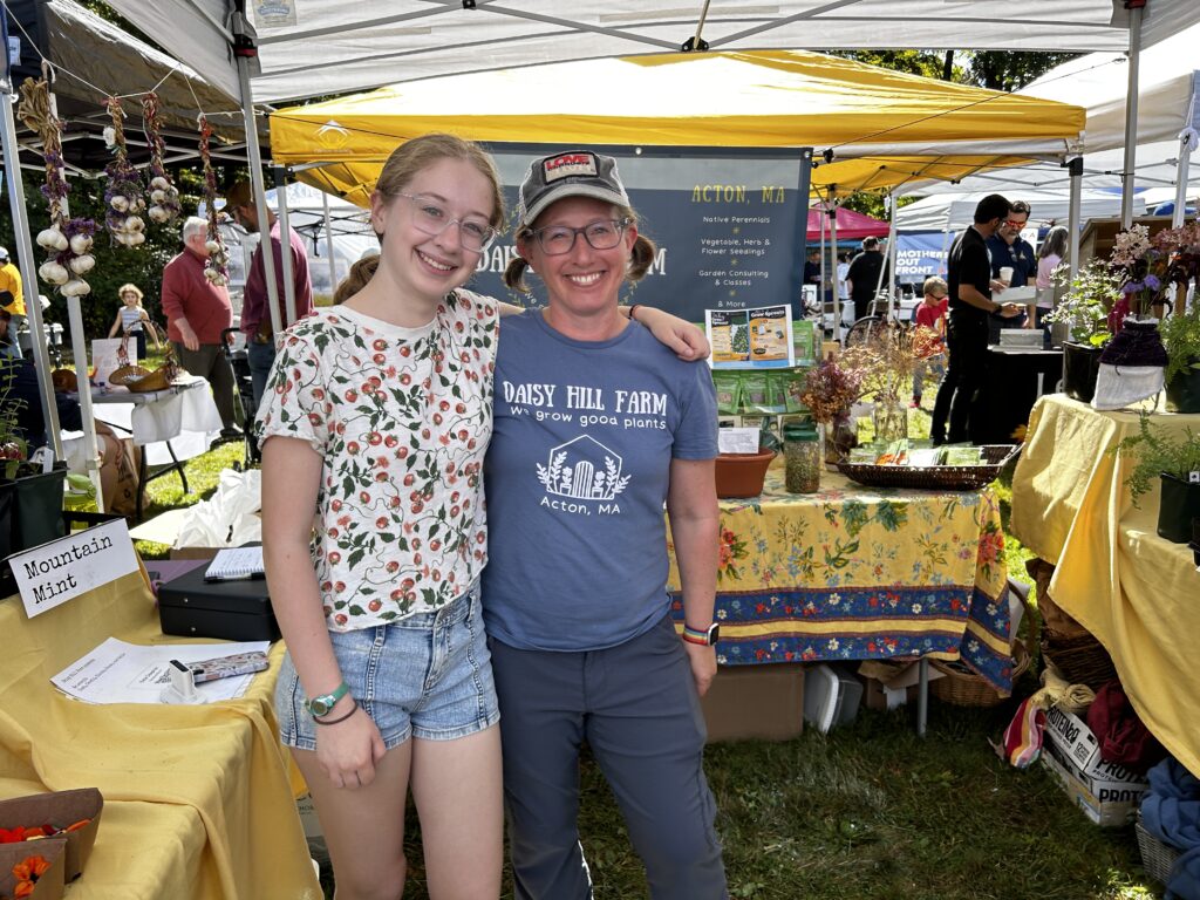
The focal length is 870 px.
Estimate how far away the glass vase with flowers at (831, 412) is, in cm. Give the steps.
Opposite edges: (809, 369), (846, 455)
Physical size ≈ 31.1 cm
Size in pixels = sqrt((846 - 809)^2 + (455 - 369)^2) = 94 px
Depth = focal length * physical size / size in pixels = 870 * 31.1 / 94 = 287.8 cm
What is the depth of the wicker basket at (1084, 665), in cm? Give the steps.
Opposite edges: (1043, 631), (1096, 691)
Physical size ≈ 24.6 cm
Size in pixels = sqrt((1096 - 1043)^2 + (691 - 631)^2) = 80 px
Depth = focal length * physical size / size in pixels = 870 * 24.6 / 80 = 267.5 cm
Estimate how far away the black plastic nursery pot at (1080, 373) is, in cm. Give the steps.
Opposite edges: (1082, 345), (1082, 402)
Physical size ≈ 19.4 cm
Size in pixels = 402 - 345 = 57 px
Depth = focal length * physical size / size in pixels = 870 * 19.4 / 57 = 296.1 cm
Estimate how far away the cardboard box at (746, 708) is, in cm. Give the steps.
Opposite edges: (701, 704), (803, 704)
Physical size ≈ 34.3 cm
Size in pixels = 803 - 701 = 102 px
Depth = focal length * physical size / size in pixels = 870 * 34.3 / 102 = 292.6 cm
